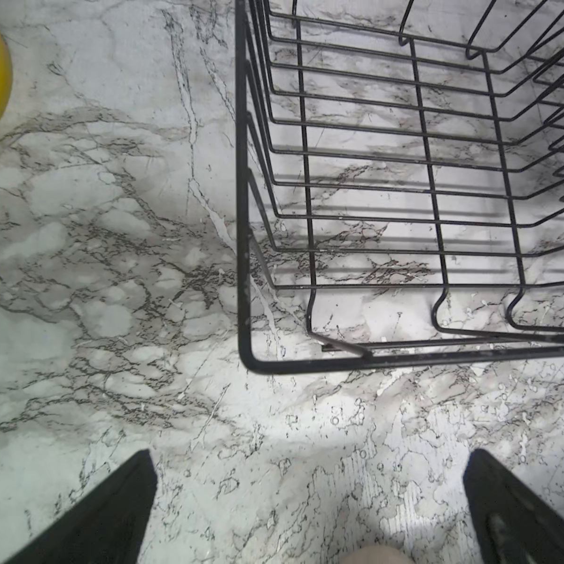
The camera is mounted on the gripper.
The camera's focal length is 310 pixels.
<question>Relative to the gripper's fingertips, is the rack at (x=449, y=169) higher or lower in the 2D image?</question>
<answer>Higher</answer>
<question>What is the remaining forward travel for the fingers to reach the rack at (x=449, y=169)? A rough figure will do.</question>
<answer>25 centimeters</answer>
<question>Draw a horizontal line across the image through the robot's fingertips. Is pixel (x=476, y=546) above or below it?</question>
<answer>Below</answer>
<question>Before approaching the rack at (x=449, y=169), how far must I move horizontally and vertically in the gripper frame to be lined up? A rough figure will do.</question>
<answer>Right by 14 centimeters, then up by 5 centimeters</answer>
